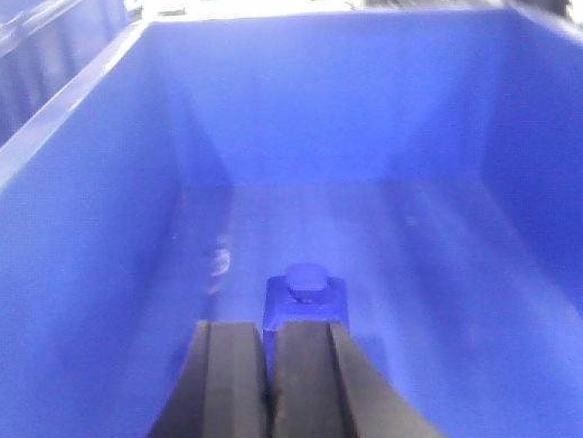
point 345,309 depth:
32.8 centimetres
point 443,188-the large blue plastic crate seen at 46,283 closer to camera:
the large blue plastic crate seen at 46,283
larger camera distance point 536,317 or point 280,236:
point 280,236
